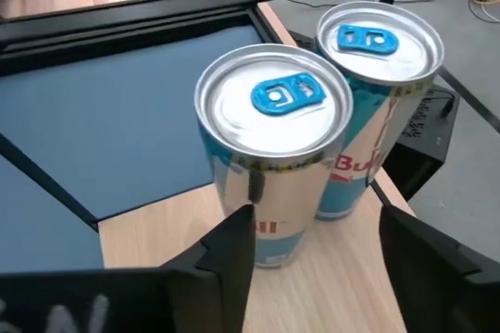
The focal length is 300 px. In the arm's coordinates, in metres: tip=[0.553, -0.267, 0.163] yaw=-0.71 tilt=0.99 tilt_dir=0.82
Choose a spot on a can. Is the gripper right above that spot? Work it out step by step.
Can: pixel (273, 97)
Spot straight below the gripper: (297, 291)
Offset right in the image ≈ -0.020 m
Offset up in the image ≈ 0.032 m
Image right, in the arm's axes = (cos(yaw), sin(yaw)) = (cos(-0.71), sin(-0.71)) = (0.758, -0.652)
Image up, in the arm's axes = (-sin(yaw), cos(yaw)) = (0.652, 0.758)
Move = offset right × image right + offset up × image up = -0.020 × (0.758, -0.652) + 0.032 × (0.652, 0.758) = (0.006, 0.037) m
Goal = tip + move = (0.553, -0.267) + (0.006, 0.037) = (0.559, -0.230) m
Distance to move = √(0.006² + 0.037²) = 0.037 m
Lined up (within 0.02 m)? 0.037 ≥ 0.02, so no
